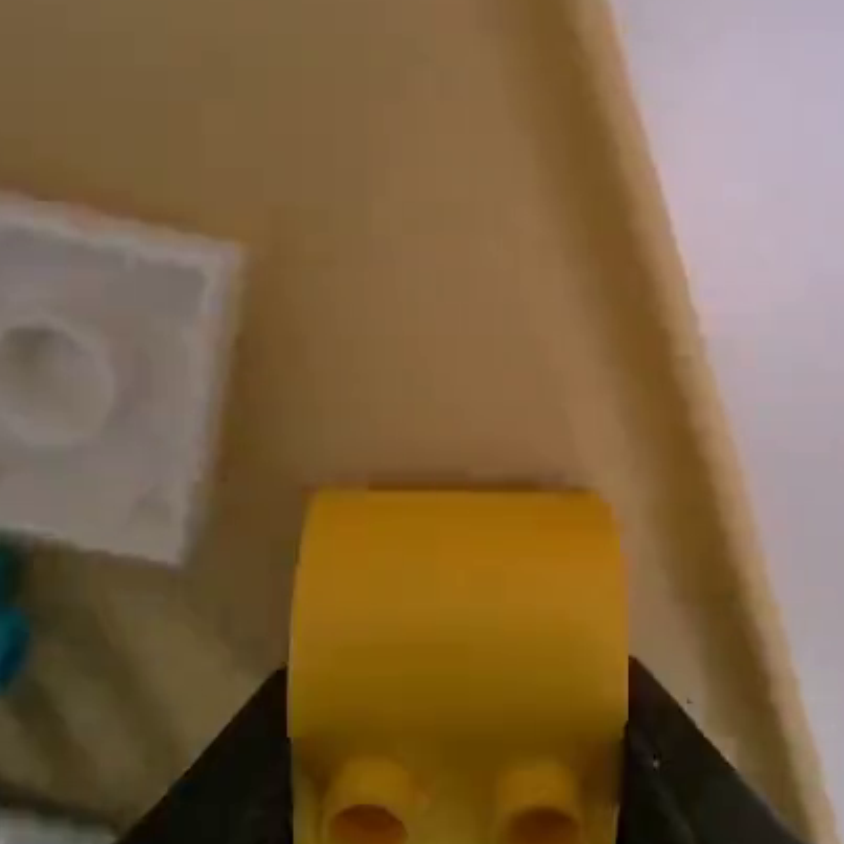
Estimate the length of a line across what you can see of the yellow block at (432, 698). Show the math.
Actual size ≈ 3.1 cm
Edges: (290, 698), (625, 698)
Apparent size = 625 - 290 = 335 px
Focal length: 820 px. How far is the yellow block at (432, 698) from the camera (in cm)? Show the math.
Distance from the camera = focal length · actual size / apparent size = 820 · 3.1 / 335 = 7.6 cm
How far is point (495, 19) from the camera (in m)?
0.08
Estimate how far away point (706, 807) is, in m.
0.06
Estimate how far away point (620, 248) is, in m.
0.09
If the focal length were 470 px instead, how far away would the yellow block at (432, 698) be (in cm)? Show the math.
Distance from the camera = focal length · actual size / apparent size = 470 · 3.1 / 335 = 4.3 cm
